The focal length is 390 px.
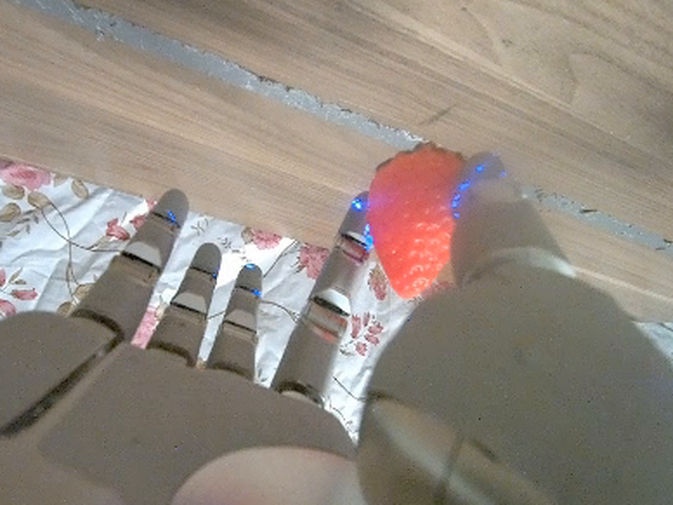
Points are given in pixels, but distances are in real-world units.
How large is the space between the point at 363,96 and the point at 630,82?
13.6 cm

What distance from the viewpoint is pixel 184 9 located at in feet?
0.650

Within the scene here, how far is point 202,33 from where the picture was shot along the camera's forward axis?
212 millimetres

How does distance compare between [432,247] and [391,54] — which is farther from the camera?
[391,54]

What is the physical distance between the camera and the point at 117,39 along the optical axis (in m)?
0.216

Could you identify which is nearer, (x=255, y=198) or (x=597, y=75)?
(x=597, y=75)

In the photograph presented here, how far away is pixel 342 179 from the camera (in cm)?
36.1

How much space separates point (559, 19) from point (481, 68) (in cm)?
3.7

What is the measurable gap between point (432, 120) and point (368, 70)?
6.2 centimetres

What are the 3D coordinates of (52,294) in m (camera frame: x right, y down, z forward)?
(-0.312, 0.042, 0.378)

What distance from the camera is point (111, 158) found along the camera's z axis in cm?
35.0

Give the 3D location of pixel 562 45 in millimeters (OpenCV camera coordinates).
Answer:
(106, -91, 217)

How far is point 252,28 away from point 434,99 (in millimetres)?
115

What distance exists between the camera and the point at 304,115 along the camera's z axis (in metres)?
0.276

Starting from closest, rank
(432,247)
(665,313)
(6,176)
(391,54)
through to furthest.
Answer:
1. (432,247)
2. (391,54)
3. (6,176)
4. (665,313)

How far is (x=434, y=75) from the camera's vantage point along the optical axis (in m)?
0.237

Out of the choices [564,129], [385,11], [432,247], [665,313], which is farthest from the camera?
[665,313]

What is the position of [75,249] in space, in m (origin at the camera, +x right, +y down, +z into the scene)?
(-0.296, -0.004, 0.397)

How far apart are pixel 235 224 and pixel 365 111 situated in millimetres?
276

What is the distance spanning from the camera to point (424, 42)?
8.49 inches

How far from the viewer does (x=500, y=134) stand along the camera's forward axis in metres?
0.285

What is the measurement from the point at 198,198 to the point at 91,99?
0.165m

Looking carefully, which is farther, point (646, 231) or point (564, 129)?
point (646, 231)
